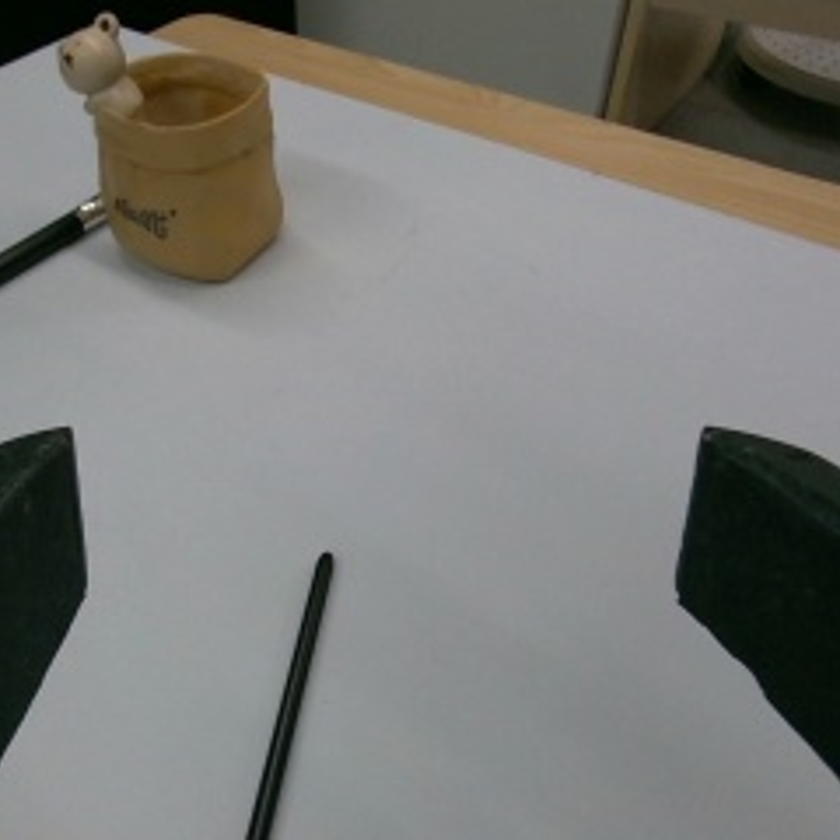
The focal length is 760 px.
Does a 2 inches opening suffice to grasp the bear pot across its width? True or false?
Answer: false
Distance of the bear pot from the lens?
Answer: 12.1 inches
